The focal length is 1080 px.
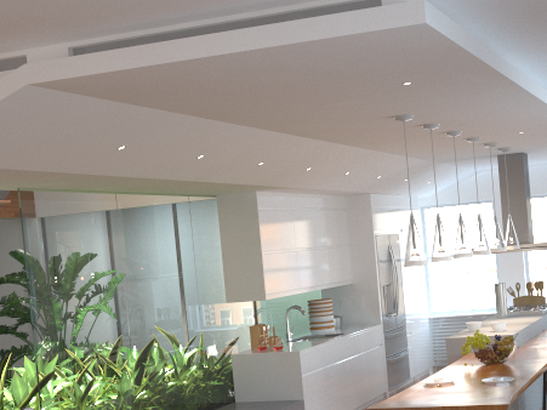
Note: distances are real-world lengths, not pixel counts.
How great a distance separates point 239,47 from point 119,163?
235 centimetres

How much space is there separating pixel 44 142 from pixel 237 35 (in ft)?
5.41

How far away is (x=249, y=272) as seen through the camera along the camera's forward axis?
9.72 m

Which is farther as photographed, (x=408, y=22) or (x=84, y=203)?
(x=84, y=203)

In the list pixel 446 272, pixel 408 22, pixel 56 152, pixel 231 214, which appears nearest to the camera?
pixel 408 22

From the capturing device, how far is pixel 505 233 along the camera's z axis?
36.9 feet

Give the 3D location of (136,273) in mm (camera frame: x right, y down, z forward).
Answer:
(-1060, 536, 8417)

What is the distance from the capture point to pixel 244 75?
5.06 meters

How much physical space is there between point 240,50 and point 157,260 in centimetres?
448

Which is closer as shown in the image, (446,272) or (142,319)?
(142,319)

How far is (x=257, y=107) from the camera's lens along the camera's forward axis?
242 inches

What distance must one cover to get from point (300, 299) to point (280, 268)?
1543mm

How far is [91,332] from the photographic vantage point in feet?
25.4

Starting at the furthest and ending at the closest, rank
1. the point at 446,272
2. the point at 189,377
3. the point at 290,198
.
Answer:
the point at 446,272 > the point at 290,198 > the point at 189,377

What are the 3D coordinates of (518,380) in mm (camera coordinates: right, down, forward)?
(1649, 1176, 7091)

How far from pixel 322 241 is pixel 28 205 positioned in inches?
176

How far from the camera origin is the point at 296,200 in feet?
34.7

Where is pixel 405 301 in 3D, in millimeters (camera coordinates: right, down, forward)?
(1589, 1156, 12827)

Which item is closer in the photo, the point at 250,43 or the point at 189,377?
the point at 250,43

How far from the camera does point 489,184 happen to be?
13989 millimetres

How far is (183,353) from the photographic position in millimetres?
8978

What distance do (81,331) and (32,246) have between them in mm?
780

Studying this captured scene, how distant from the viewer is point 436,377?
25.0 feet
